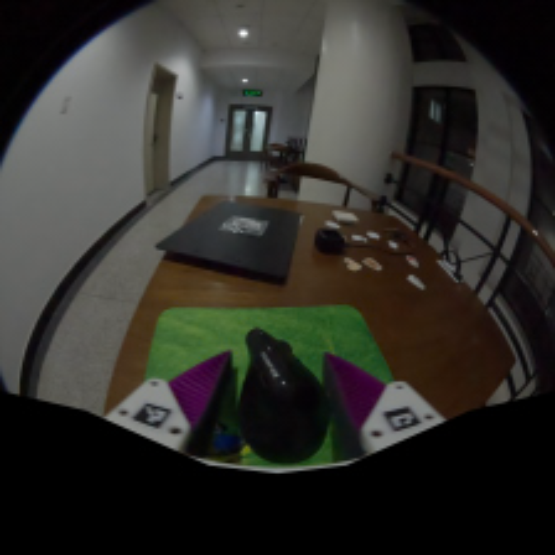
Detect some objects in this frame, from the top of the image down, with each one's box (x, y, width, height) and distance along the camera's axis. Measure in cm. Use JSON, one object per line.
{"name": "wooden chair", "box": [265, 161, 117, 50], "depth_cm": 121.8}
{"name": "black laptop", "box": [156, 201, 146, 81], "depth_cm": 38.1}
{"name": "black round object", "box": [315, 228, 29, 25], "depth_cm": 39.3}
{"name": "green mouse pad", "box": [146, 305, 248, 163], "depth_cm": 21.3}

